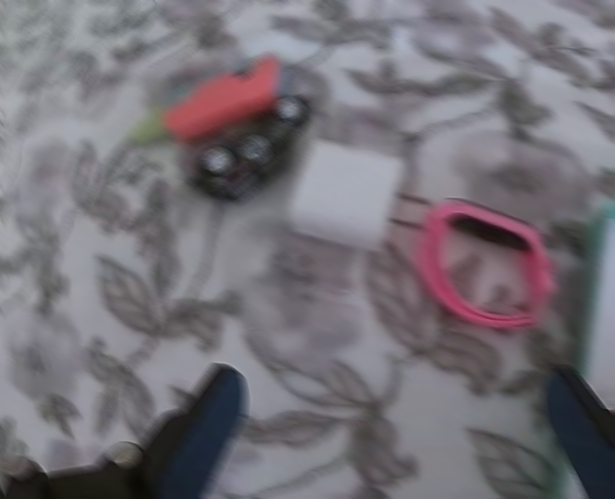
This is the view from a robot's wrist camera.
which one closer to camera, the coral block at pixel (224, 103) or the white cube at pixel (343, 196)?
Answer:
The white cube.
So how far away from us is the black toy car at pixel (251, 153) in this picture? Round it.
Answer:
7 inches.
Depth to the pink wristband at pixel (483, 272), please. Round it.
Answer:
7 inches.
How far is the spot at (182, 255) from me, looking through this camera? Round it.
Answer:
8 inches.
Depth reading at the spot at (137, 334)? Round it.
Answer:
8 inches.
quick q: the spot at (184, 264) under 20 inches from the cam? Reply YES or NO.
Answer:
YES.
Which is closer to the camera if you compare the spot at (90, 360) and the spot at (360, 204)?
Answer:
The spot at (360, 204).
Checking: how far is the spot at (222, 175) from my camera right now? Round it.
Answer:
7 inches.
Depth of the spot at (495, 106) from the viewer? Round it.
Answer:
8 inches.
